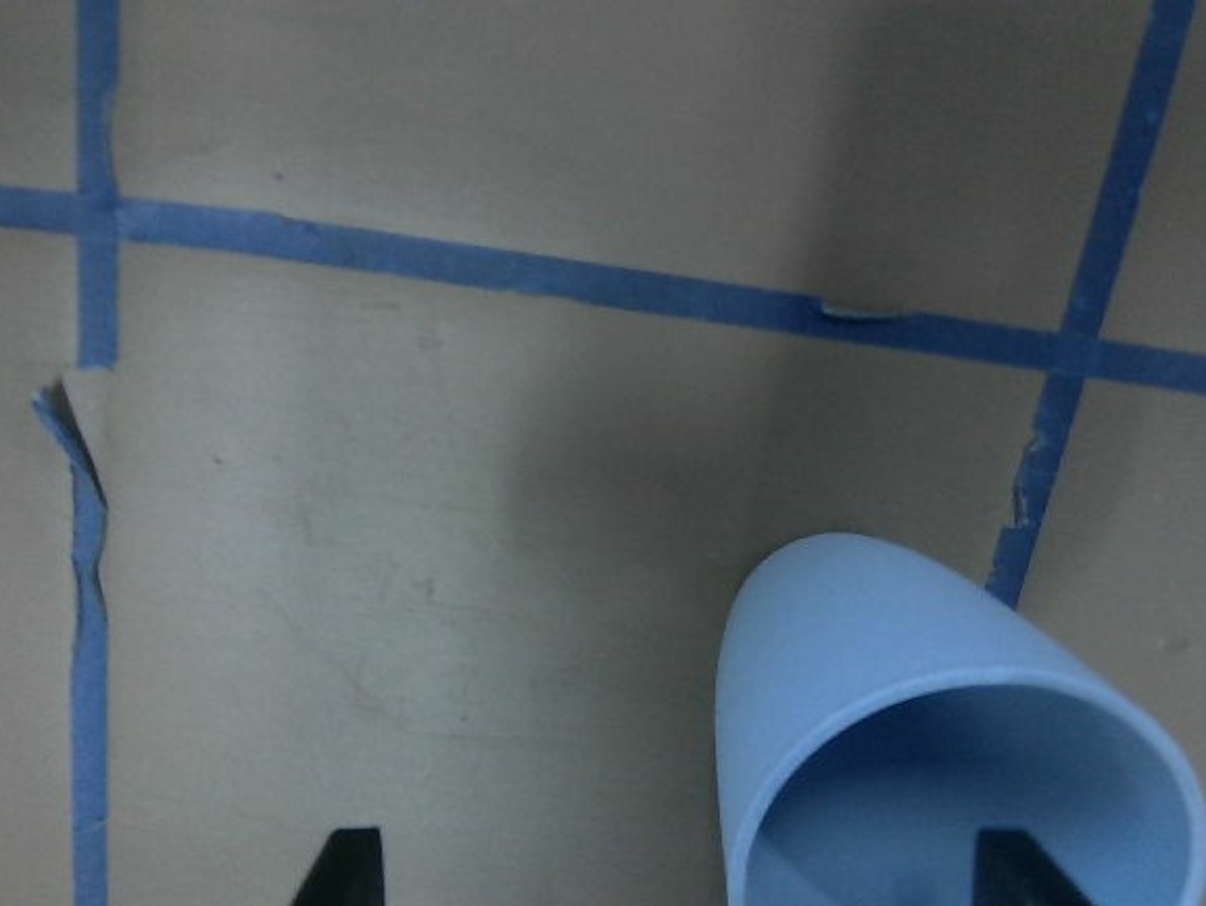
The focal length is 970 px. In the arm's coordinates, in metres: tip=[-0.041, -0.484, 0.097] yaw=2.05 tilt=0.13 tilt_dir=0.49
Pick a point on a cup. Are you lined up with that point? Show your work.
Cup: pixel (837, 871)
Where the gripper would land: (643, 623)
Gap right in the picture ≈ 0.040 m
Gap up in the picture ≈ -0.038 m
Picture right, in the arm's axes = (cos(yaw), sin(yaw)) = (cos(2.05), sin(2.05)) = (-0.461, 0.887)
Picture up, in the arm's axes = (-sin(yaw), cos(yaw)) = (-0.887, -0.461)
Move = gap right × picture right + gap up × picture up = 0.040 × (-0.461, 0.887) + (-0.038) × (-0.887, -0.461) = (0.015, 0.053) m
Goal = tip + move = (-0.041, -0.484) + (0.015, 0.053) = (-0.026, -0.431) m
Length of the move = √(0.015² + 0.053²) = 0.055 m
Lined up (within 0.02 m)? 0.055 ≥ 0.02, so no
